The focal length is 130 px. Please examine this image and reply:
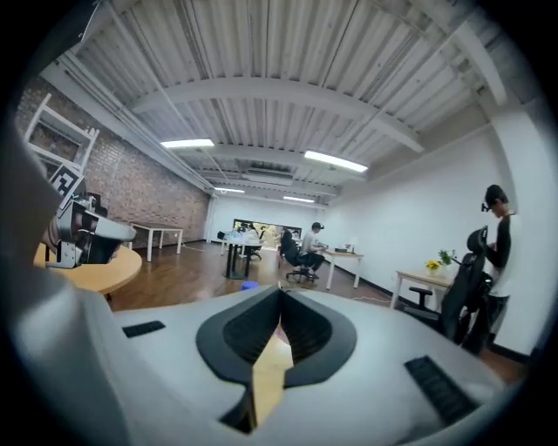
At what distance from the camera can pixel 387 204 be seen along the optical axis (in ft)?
7.772

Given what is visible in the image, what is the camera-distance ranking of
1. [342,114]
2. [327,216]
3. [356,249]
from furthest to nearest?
1. [327,216]
2. [356,249]
3. [342,114]

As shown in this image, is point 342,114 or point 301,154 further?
point 301,154

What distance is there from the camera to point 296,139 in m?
2.441

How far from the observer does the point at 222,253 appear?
406.5 cm

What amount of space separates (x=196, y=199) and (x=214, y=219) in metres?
1.167

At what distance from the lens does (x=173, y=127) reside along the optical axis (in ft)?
6.793

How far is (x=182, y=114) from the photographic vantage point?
1747mm

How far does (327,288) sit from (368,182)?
110.82 inches

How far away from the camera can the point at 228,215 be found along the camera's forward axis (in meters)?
5.486

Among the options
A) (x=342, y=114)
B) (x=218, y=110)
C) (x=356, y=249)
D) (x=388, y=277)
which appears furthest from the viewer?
(x=356, y=249)

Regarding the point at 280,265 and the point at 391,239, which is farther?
the point at 280,265

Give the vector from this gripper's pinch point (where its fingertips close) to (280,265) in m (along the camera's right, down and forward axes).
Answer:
(0.056, 1.228, 3.700)

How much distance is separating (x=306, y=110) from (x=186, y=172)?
4159 mm

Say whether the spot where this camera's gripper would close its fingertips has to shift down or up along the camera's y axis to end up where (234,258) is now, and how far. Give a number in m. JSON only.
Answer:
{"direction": "down", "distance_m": 0.727}

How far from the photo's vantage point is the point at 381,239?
97.10 inches

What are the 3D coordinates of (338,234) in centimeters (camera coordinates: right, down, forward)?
(205.1, 43.4, 427.9)

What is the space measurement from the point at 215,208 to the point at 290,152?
4251 millimetres

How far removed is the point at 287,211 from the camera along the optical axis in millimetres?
5583

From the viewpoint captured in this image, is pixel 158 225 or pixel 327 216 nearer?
pixel 158 225

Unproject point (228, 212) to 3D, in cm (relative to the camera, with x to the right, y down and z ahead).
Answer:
(-214.1, -43.0, 547.9)

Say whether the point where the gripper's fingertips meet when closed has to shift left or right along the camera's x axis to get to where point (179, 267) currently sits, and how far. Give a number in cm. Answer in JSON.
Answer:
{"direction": "left", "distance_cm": 201.1}

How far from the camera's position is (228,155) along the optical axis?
278.9 centimetres

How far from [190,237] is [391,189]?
6554 millimetres

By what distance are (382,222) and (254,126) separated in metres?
3.312

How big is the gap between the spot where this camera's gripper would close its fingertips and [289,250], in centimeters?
251.1

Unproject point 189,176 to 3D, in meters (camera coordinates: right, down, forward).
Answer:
(-3.145, -1.619, 4.031)
